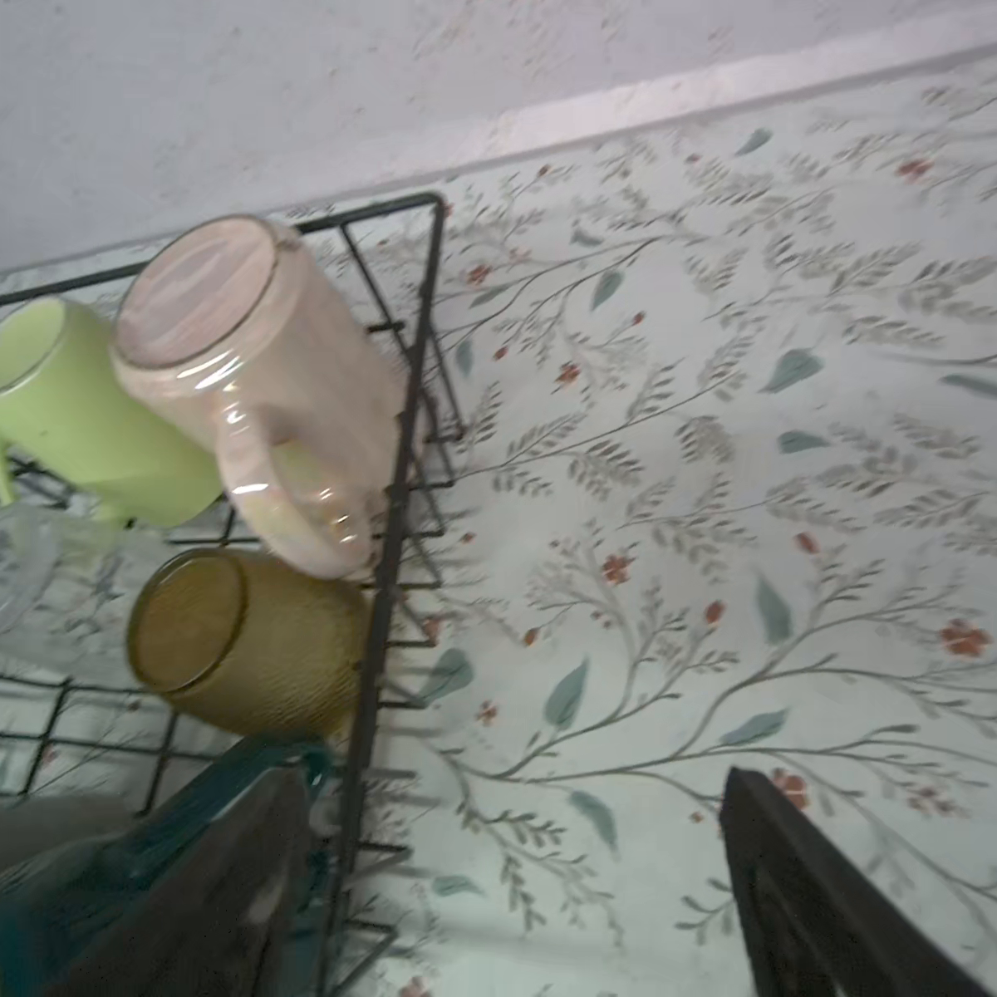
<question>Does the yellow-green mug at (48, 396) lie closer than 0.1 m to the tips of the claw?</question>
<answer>Nope.</answer>
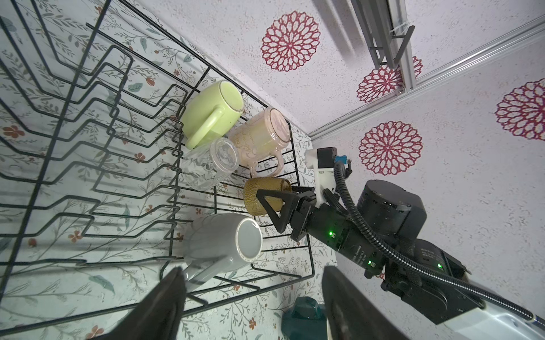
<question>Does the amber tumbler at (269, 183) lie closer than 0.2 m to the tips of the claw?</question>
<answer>Nope.</answer>
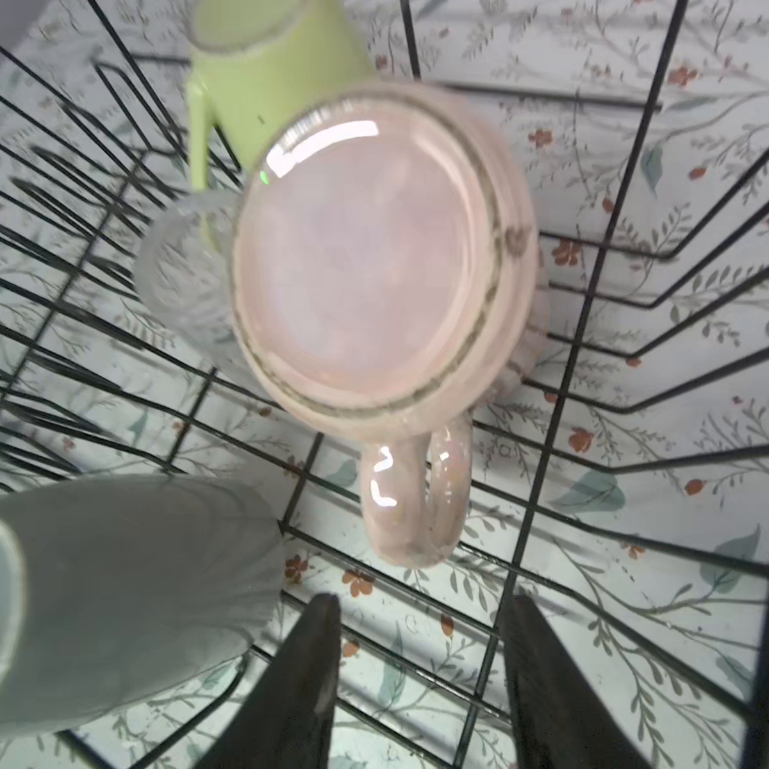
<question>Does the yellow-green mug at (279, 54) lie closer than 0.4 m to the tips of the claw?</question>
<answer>Yep.</answer>
